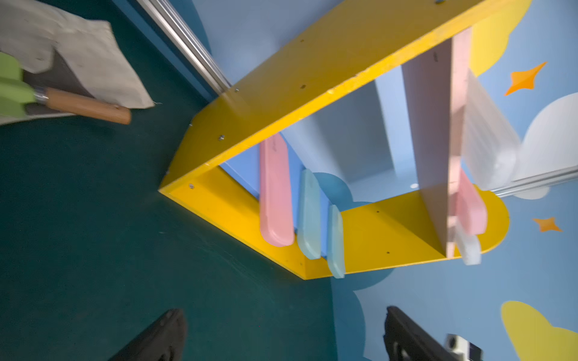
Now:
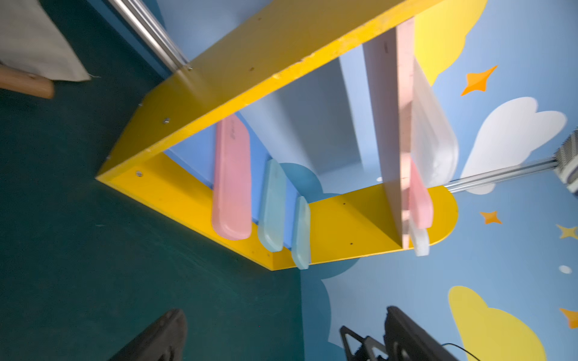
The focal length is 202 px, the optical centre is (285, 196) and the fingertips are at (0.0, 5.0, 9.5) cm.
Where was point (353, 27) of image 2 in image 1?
[409, 42]
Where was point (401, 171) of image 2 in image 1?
[449, 176]
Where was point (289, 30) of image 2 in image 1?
[337, 49]
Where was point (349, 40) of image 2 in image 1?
[404, 53]
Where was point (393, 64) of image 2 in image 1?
[447, 71]
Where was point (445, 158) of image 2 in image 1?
[508, 158]
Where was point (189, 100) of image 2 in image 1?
[241, 118]
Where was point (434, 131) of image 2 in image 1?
[493, 132]
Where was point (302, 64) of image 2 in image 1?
[356, 79]
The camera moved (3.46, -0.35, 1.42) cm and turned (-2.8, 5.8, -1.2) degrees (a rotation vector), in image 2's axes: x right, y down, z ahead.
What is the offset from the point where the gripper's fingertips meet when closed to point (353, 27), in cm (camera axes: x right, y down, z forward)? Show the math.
Match in image 1: (409, 42)
Lens distortion: small
Without the rotation = (409, 42) rotated by (2.8, -5.8, 1.2) degrees = (390, 38)
Disparity in x = 390 - 353 = 37 px
Pixels from centre = 390 - 285 = 105 px
Depth = (focal length * move right - pixels from centre * move ahead) / disparity = (202 * 3.46 - 105 * 1.42) / 37 = (698.92 - 149.1) / 37 = 549.82 / 37 = 14.9 cm
Right of the camera ~ 5.0 cm
Down from the camera ~ -11.7 cm
From the fingertips = (right, down, depth) - fingertips = (5.0, -11.7, 14.9) - (0.0, 5.0, 9.5) = (5.0, -16.7, 5.4) cm
Between the fingers? no
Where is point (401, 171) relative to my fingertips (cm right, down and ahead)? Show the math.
Match in image 1: (449, 176)
Lens distortion: small
Without the rotation = (449, 176) rotated by (2.8, -5.8, 1.2) degrees = (419, 171)
Disparity in x = 419 - 401 = 18 px
Pixels from centre = 419 - 285 = 134 px
Depth = (focal length * move right - pixels from centre * move ahead) / disparity = (202 * 3.46 - 134 * 1.42) / 18 = (698.92 - 190.28) / 18 = 508.64 / 18 = 28.3 cm
Right of the camera ~ 16.3 cm
Down from the camera ~ -3.2 cm
From the fingertips = (right, down, depth) - fingertips = (16.3, -3.2, 28.3) - (0.0, 5.0, 9.5) = (16.3, -8.2, 18.8) cm
Between the fingers? no
